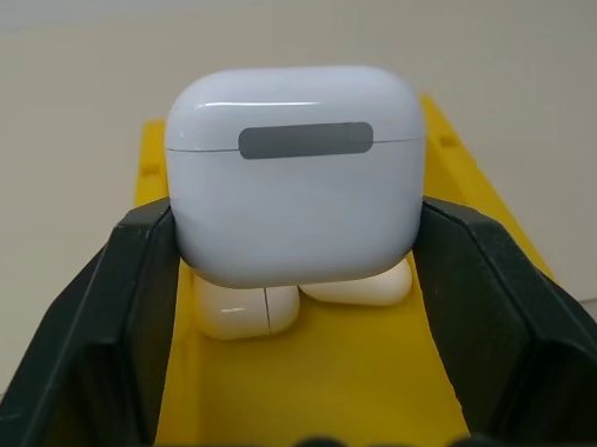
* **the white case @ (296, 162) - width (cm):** 4.7
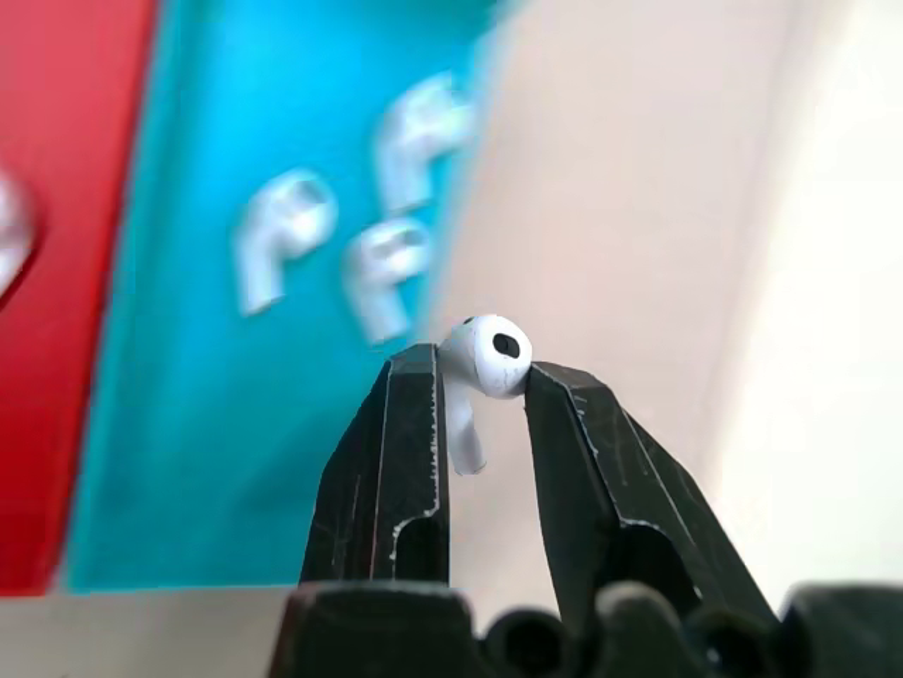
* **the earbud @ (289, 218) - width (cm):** 1.5
